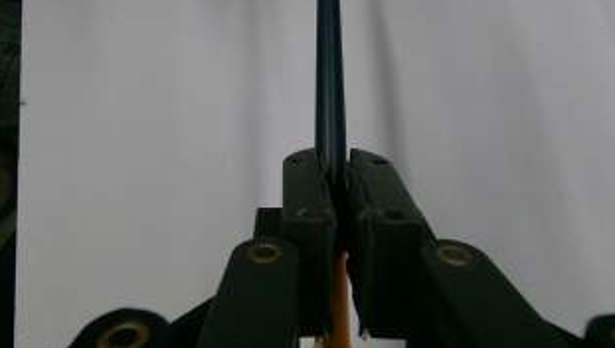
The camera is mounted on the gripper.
The image puts the spot at (291, 198) at a depth of 8.4 centimeters.
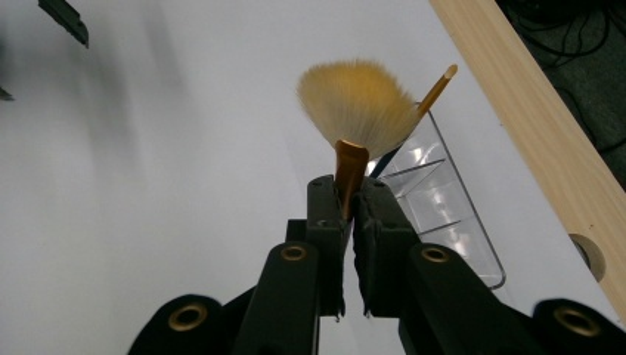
The image puts the spot at (498, 53) at a depth of 39.7 centimeters.
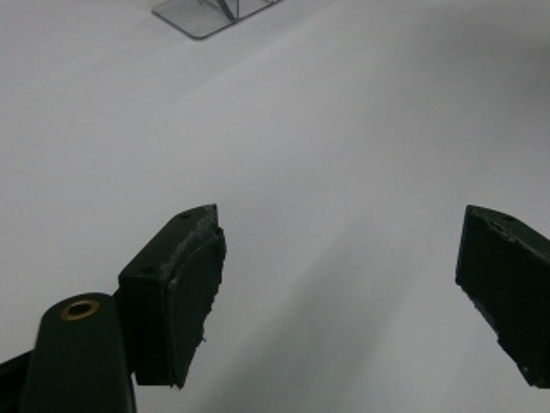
The image puts the spot at (213, 345) at a depth of 16.8 centimeters.
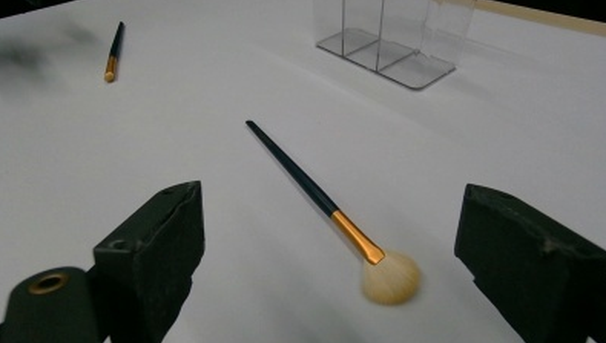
The image puts the spot at (531, 342) at a depth of 7.2 centimeters.
